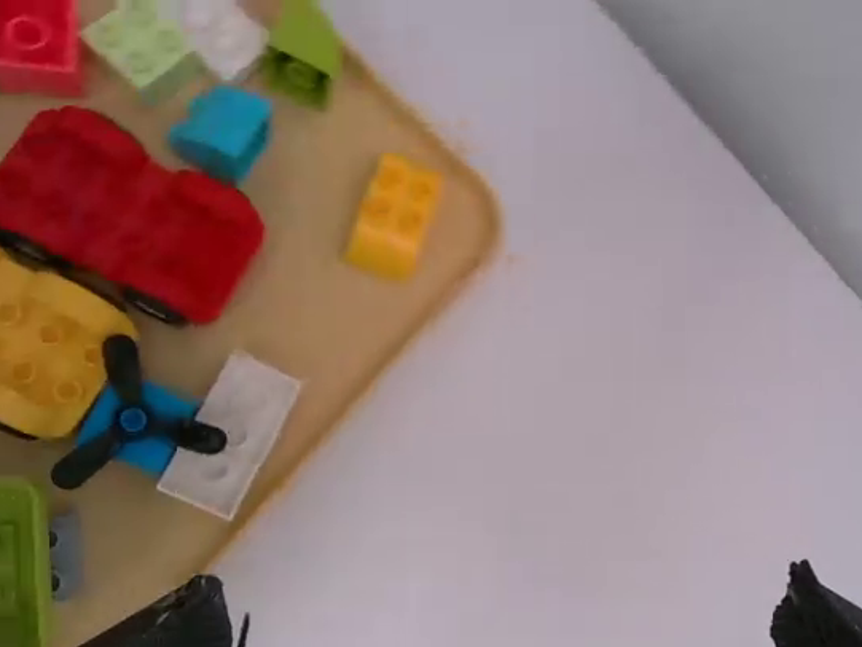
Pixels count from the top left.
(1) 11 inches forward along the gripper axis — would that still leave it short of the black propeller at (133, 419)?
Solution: No.
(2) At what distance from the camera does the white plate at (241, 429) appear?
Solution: In camera coordinates, the white plate at (241, 429) has a depth of 10 inches.
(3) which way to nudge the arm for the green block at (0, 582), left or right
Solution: Compared with the jaws, the green block at (0, 582) is off to the left.
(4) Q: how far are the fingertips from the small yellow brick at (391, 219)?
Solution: The gap between the jaw tips and the small yellow brick at (391, 219) is about 9 inches.
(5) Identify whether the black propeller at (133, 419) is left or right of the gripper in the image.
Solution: Horizontally, the black propeller at (133, 419) is offset from the gripper to the left.
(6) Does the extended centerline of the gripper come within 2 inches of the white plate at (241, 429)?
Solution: No.
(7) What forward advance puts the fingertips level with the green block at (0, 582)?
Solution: The along-axis distance from the fingertips to the green block at (0, 582) works out to 4 inches.
